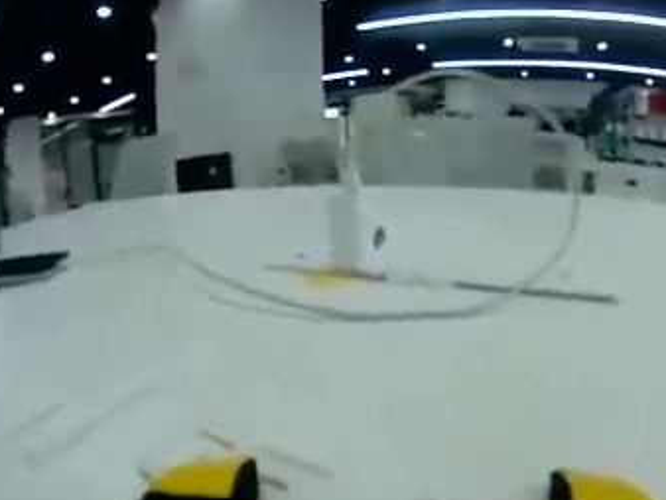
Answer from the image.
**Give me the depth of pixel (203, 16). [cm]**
285.4

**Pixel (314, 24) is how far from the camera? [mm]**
3351

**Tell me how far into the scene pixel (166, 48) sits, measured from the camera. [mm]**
3105

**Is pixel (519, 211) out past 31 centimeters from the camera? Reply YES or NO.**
YES.

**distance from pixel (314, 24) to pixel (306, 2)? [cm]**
22.3

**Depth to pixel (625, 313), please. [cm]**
22.2

